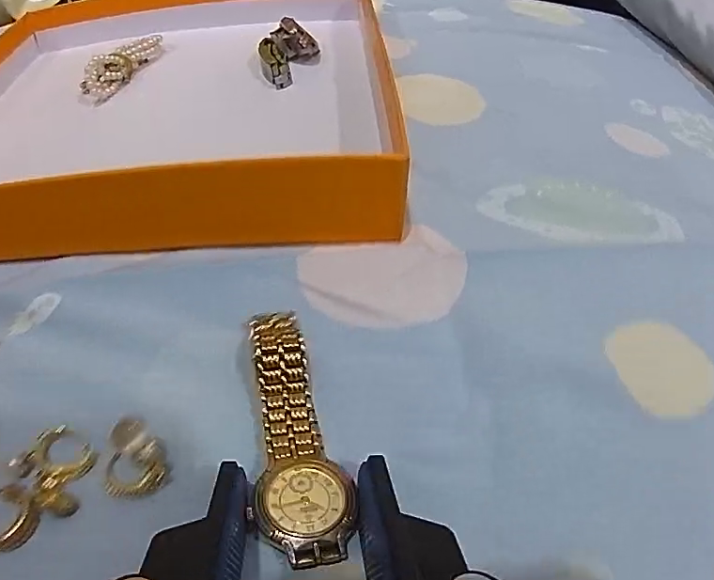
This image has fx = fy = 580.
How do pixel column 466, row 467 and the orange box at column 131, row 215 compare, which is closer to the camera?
Closer: pixel column 466, row 467

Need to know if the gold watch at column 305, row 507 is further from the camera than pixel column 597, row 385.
No

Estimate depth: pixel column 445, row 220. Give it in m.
It's 0.185 m away.

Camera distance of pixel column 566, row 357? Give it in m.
Pixel column 566, row 357 sits about 0.147 m away.

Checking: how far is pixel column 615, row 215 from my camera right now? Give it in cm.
18.9 cm, roughly.

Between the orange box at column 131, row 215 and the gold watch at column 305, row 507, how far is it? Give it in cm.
roughly 10.2 cm

